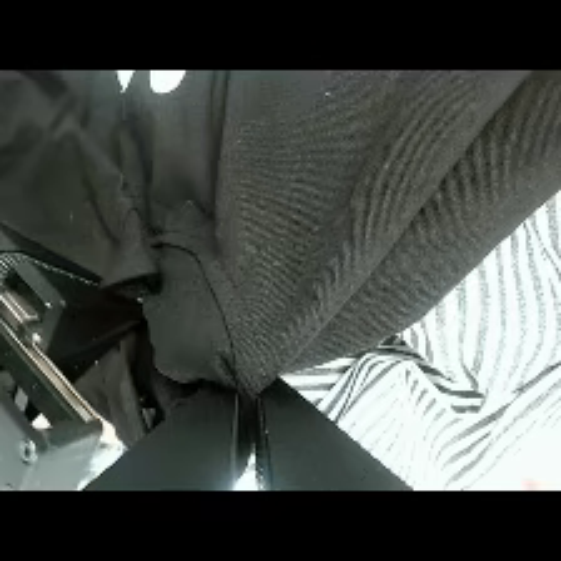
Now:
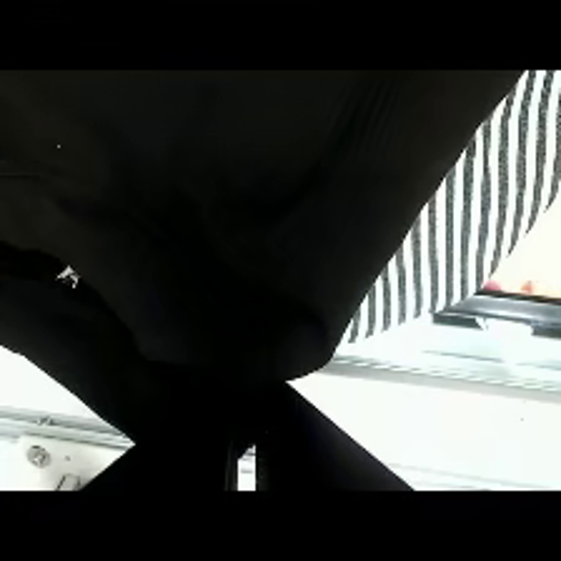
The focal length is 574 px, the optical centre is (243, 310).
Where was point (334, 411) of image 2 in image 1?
out of view
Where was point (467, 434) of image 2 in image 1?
out of view
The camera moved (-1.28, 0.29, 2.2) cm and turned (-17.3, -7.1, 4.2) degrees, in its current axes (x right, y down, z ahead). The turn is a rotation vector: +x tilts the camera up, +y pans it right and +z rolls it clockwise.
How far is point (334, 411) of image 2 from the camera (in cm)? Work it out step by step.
Match in image 1: out of view, so can't triangulate
Depth ≈ 41.1 cm
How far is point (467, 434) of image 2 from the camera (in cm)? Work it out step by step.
Match in image 1: out of view, so can't triangulate
Depth ≈ 40.2 cm
